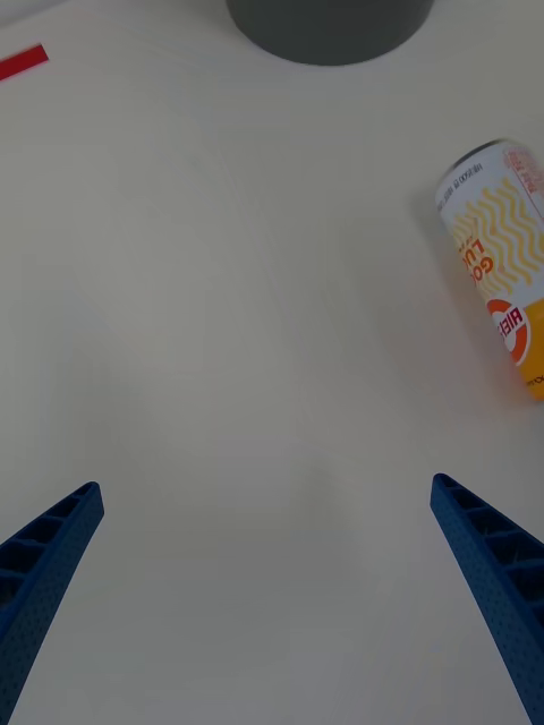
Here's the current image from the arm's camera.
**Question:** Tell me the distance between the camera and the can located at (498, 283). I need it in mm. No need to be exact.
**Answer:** 224

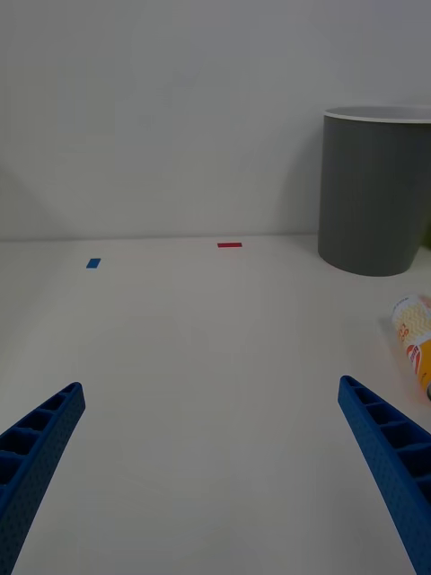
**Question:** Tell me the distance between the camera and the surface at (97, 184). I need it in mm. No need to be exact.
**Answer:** 635

